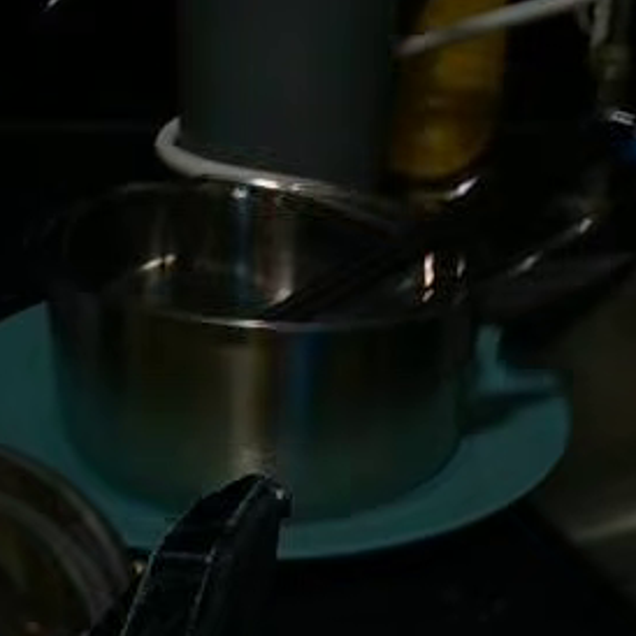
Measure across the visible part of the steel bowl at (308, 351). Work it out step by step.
Actual span ≈ 13.0 cm
Edge pixels: (54, 333), (464, 363)
Span in the image = √((464 - 54)² + (363 - 333)²) = 411 px
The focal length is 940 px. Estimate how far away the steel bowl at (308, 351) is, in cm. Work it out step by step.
Distance from the camera = focal length × actual span / span in the image = 940 × 13.0 / 411 = 29.7 cm
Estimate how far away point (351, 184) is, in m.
0.517
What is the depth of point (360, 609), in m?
0.266
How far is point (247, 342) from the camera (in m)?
0.265
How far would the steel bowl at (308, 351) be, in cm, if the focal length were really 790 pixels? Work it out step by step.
Distance from the camera = focal length × actual span / span in the image = 790 × 13.0 / 411 = 25.0 cm
